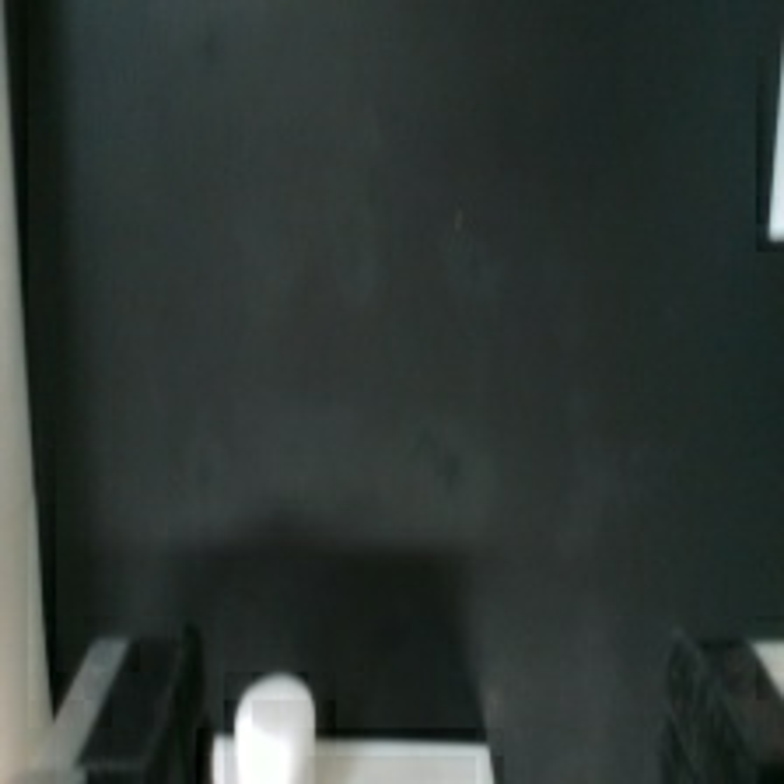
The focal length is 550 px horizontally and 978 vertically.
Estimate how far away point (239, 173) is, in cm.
14.2
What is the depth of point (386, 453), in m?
0.150
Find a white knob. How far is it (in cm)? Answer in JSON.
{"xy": [274, 715], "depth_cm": 13.3}
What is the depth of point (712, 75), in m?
0.139
